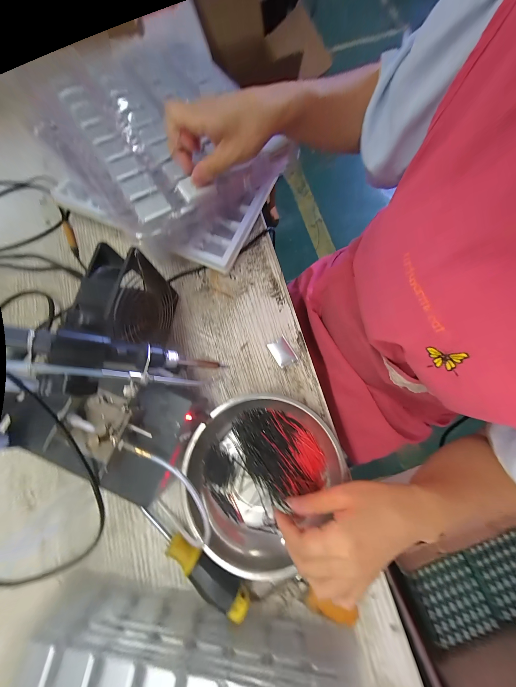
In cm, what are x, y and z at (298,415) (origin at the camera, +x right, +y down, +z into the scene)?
(5.3, 9.6, 29.2)

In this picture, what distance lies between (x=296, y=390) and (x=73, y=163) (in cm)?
42.3

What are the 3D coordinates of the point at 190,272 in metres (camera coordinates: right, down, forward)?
(-0.107, -0.113, 0.348)

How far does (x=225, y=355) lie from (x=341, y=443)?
237 mm

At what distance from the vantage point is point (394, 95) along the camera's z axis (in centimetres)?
22.2

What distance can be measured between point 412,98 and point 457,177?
95 mm

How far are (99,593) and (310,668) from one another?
22.9cm

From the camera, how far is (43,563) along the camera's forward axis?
26.4cm

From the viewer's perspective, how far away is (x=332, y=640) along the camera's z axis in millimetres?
233

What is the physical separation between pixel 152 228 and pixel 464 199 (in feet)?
1.018

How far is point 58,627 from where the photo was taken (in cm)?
21.1

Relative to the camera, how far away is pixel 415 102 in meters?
0.203

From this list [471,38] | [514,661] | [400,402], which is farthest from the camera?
[514,661]

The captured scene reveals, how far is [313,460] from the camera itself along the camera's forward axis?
0.277m

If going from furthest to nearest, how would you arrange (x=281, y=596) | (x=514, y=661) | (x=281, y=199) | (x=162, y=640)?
(x=281, y=199), (x=514, y=661), (x=281, y=596), (x=162, y=640)

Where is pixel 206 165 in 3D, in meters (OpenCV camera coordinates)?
(-0.059, -0.204, 0.251)

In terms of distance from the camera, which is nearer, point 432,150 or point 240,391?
point 432,150

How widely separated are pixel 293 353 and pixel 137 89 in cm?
45.2

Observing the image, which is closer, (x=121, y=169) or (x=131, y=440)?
(x=131, y=440)

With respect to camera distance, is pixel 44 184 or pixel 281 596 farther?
pixel 44 184

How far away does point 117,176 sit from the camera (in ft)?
0.898

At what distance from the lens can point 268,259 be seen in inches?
13.80

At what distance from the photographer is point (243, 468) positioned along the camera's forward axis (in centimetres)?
28.4
